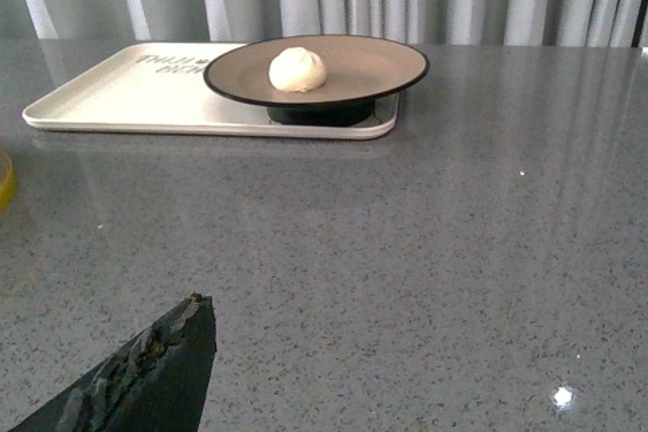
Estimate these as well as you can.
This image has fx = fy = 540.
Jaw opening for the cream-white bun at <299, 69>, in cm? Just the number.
5.7
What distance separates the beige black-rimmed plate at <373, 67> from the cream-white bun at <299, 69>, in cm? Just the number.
10.0
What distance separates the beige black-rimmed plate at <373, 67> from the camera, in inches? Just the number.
23.6
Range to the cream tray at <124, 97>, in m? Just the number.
0.601
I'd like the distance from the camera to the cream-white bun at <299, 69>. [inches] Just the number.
21.0
